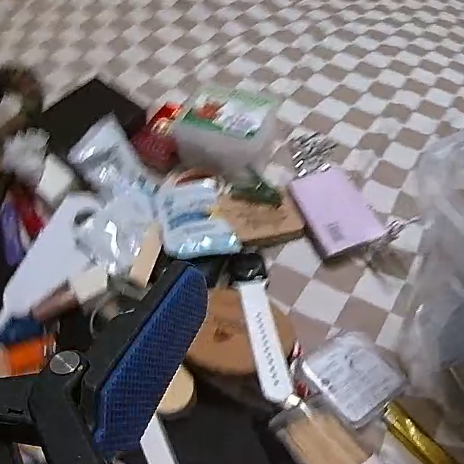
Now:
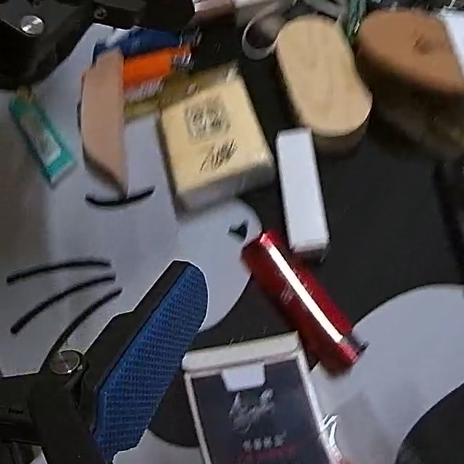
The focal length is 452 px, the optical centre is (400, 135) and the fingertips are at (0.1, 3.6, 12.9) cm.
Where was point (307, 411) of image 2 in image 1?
out of view
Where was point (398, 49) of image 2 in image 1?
[201, 340]
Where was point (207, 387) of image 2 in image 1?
out of view
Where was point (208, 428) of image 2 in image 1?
out of view
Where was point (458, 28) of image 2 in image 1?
[251, 303]
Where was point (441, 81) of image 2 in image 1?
[235, 368]
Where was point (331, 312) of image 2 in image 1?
out of view
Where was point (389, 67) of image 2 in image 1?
[194, 360]
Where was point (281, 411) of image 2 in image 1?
out of view
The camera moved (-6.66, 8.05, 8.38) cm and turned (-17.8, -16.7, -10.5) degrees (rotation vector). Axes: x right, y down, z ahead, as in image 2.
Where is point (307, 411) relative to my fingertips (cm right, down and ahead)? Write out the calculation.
In image 1: out of view, so can't triangulate
Estimated depth ≈ 16.8 cm
Right of the camera ≈ -4.1 cm
Down from the camera ≈ 12.1 cm
From the fingertips = (right, down, depth) − fingertips = (-4.1, 12.1, 16.8) − (0.1, 3.6, 12.9) = (-4.2, 8.5, 3.9) cm
Would the fingertips close on that exact spot? no
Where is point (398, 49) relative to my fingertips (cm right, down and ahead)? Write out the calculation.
In image 1: (201, 340)
Lens distortion: too large to triangulate
Estimated depth ≈ 25.4 cm
Right of the camera = (x − centre x) × depth / focal length = (398 − 400) × 25.4 / 452 = -0.1 cm
Down from the camera = (y − centre y) × depth / focal length = (49 − 135) × 25.4 / 452 = -4.8 cm
From the fingertips = (right, down, depth) − fingertips = (-0.1, -4.8, 25.4) − (0.1, 3.6, 12.9) = (-0.2, -8.4, 12.5) cm
Would the fingertips close on that exact spot? no
